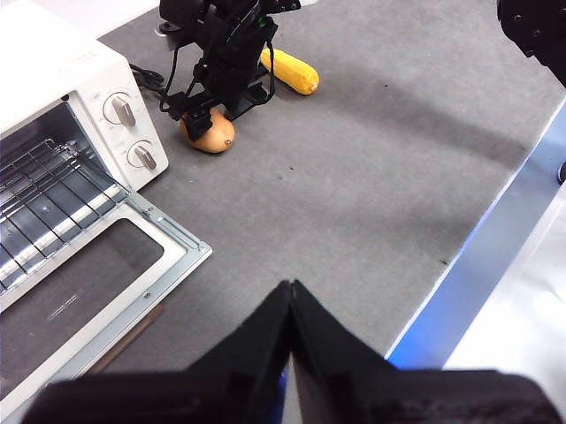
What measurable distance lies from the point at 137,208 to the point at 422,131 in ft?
1.434

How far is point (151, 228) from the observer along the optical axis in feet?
1.625

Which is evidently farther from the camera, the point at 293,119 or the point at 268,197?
the point at 293,119

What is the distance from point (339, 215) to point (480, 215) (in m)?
0.188

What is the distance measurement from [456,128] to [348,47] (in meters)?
0.272

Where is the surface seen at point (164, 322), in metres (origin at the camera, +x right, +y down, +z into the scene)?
(-0.146, 0.129, 0.469)

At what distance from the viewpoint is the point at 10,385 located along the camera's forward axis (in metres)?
0.435

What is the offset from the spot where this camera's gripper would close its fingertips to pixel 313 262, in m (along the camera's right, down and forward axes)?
(0.029, 0.034, 0.384)

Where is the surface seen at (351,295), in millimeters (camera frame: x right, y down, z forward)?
(74, 100, 481)

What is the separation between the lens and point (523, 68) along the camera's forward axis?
0.712 metres

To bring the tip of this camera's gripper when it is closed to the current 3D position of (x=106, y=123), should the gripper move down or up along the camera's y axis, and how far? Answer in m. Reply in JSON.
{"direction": "up", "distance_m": 0.129}

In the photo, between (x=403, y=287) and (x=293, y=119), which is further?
(x=293, y=119)

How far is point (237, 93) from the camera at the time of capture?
562 mm

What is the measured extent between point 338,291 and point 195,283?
0.175 metres

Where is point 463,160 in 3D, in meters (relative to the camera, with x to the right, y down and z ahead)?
(0.257, -0.077, 0.596)

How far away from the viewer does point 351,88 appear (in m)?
0.698

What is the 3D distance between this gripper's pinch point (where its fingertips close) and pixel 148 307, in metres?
0.352

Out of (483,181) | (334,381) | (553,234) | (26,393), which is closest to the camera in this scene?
(334,381)

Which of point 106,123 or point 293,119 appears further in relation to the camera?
point 293,119

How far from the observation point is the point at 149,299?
1.432ft

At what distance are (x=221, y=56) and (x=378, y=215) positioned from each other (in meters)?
0.288

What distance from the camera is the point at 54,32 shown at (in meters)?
0.449

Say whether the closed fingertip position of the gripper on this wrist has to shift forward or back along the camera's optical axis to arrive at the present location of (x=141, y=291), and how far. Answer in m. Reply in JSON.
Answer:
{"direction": "forward", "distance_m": 0.321}

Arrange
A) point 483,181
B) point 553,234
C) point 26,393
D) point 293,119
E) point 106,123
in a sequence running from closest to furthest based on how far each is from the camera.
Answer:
point 26,393 → point 106,123 → point 553,234 → point 483,181 → point 293,119

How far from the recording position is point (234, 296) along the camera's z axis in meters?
0.485

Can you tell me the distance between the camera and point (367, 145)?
62.0 cm

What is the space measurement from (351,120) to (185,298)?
379mm
